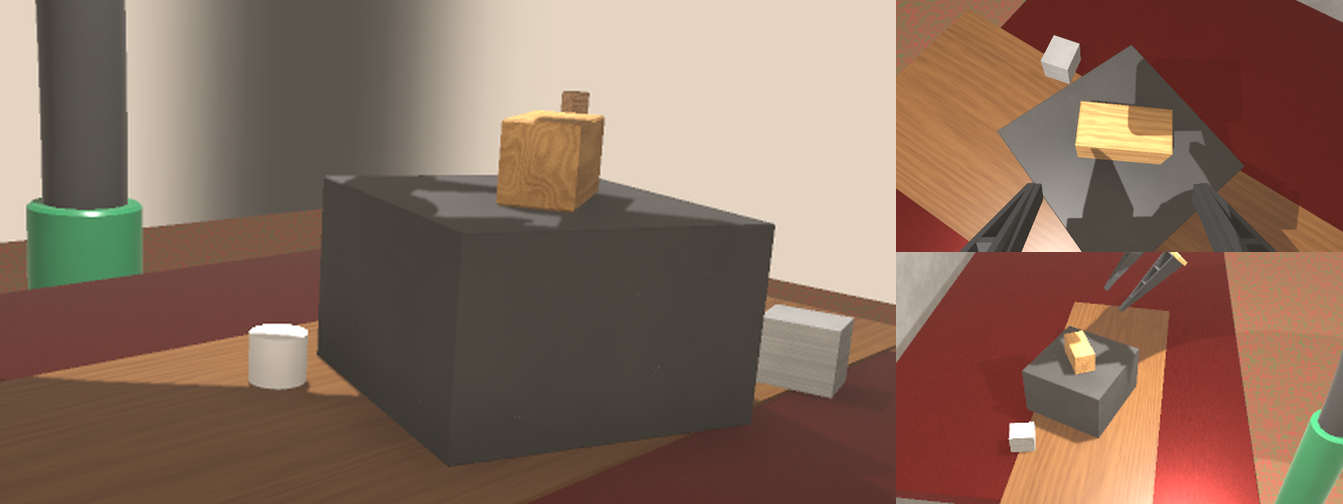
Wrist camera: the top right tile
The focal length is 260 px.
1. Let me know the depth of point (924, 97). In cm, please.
33.2
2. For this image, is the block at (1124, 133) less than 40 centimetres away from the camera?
yes
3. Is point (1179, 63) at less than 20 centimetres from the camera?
no
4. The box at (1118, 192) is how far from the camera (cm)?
22.1
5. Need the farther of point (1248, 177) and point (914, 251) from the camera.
point (1248, 177)
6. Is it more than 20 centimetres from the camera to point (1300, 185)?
yes
